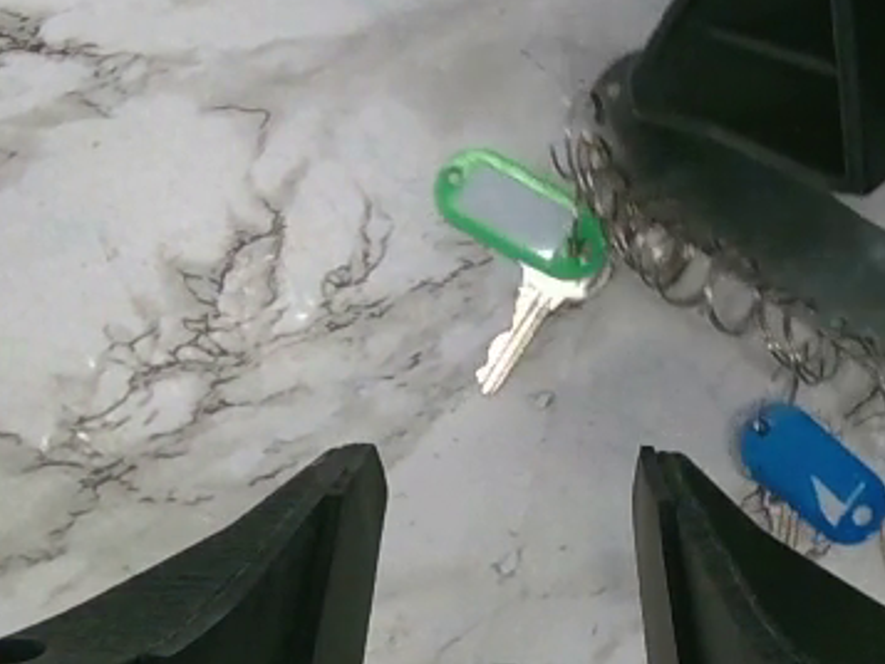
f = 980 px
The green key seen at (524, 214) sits 12.4 cm from the gripper's fingertips.
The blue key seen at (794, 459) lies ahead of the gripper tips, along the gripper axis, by 6.4 cm.
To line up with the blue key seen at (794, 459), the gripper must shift right.
